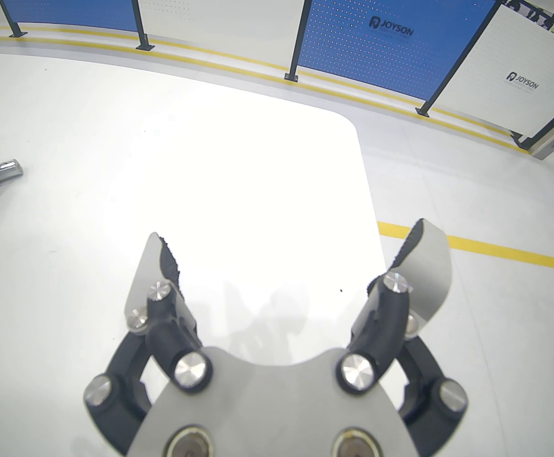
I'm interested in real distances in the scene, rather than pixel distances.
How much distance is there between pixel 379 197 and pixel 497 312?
0.862 m

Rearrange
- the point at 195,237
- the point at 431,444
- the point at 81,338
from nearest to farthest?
the point at 431,444
the point at 81,338
the point at 195,237

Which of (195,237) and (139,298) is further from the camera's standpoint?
(195,237)

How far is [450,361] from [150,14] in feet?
10.752

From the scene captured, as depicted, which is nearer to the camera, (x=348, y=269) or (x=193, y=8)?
(x=348, y=269)

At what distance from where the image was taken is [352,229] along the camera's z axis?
0.274m

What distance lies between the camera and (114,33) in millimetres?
1976

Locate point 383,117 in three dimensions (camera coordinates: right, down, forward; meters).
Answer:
(0.988, -1.026, 1.978)

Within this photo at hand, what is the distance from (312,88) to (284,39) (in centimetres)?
48.4

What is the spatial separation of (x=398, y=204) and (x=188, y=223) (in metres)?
1.449

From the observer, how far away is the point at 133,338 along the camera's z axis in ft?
0.265

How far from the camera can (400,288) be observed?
0.260 ft

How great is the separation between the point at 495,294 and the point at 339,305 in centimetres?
148.3

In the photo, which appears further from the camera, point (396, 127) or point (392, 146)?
point (396, 127)

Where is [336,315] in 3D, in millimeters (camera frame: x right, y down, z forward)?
(58, 84, 213)

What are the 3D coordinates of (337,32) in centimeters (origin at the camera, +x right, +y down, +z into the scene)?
(53.1, -170.5, 179.4)

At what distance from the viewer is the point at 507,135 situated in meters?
2.347

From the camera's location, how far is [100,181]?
0.244m

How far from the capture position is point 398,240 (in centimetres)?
121.5

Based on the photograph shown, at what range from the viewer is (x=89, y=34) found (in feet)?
6.349

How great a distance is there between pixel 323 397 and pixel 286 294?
0.543ft

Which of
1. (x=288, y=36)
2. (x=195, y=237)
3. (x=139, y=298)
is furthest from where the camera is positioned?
(x=288, y=36)

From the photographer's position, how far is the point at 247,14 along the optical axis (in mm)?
1736
